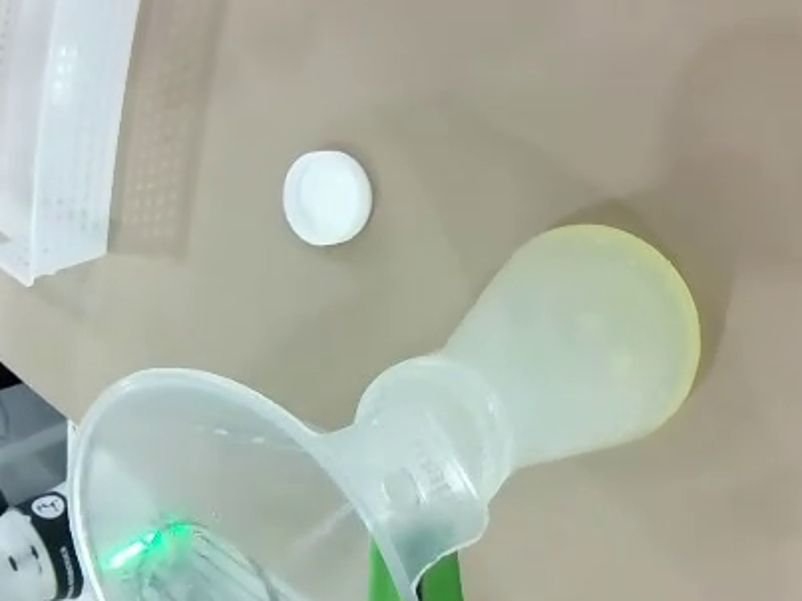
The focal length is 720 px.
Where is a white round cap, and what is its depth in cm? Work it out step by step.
Pixel: (329, 184)
Opposite edges: (327, 152), (327, 245)
Span in the image = 245 - 152 = 93 px
Physical span ≈ 5.3 cm
Distance = focal length × physical span / span in the image = 720 × 5.3 / 93 = 41.0 cm
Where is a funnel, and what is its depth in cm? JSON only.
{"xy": [227, 520], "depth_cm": 19.4}
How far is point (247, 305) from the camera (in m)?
0.458
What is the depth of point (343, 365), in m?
0.427
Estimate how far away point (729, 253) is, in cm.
29.3
